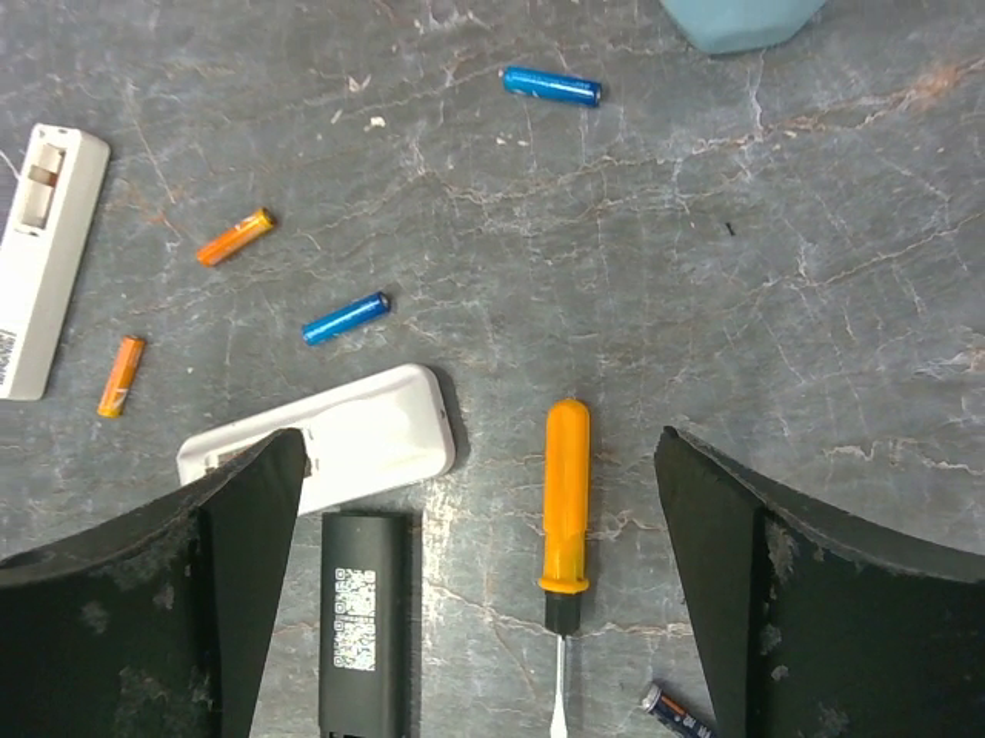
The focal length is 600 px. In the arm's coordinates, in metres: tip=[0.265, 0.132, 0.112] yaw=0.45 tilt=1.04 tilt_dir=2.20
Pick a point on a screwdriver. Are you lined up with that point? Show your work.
Screwdriver: pixel (565, 449)
Going straight down, the gripper lands at: (548, 444)
Offset right in the picture ≈ 0.007 m
Offset up in the picture ≈ -0.002 m
Picture right, in the arm's axes = (cos(yaw), sin(yaw)) = (cos(0.45), sin(0.45)) = (0.900, 0.435)
Picture up, in the arm's axes = (-sin(yaw), cos(yaw)) = (-0.435, 0.900)
Move = offset right × picture right + offset up × picture up = 0.007 × (0.900, 0.435) + (-0.002) × (-0.435, 0.900) = (0.007, 0.001) m
New position = tip + move = (0.265, 0.132) + (0.007, 0.001) = (0.272, 0.133) m
Length of the move = √(0.007² + 0.001²) = 0.007 m
Lined up (within 0.02 m)? 0.007 < 0.02, so yes
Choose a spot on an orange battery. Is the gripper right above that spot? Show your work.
Orange battery: pixel (128, 357)
Going straight down, the gripper lands at: (548, 444)
Offset right in the picture ≈ -0.218 m
Offset up in the picture ≈ 0.047 m
Picture right, in the arm's axes = (cos(yaw), sin(yaw)) = (cos(0.45), sin(0.45)) = (0.900, 0.435)
Picture up, in the arm's axes = (-sin(yaw), cos(yaw)) = (-0.435, 0.900)
Move = offset right × picture right + offset up × picture up = -0.218 × (0.900, 0.435) + 0.047 × (-0.435, 0.900) = (-0.217, -0.053) m
New position = tip + move = (0.265, 0.132) + (-0.217, -0.053) = (0.048, 0.079) m
Length of the move = √((-0.217)² + (-0.053)²) = 0.223 m
Lined up (within 0.02 m)? 0.223 ≥ 0.02, so no
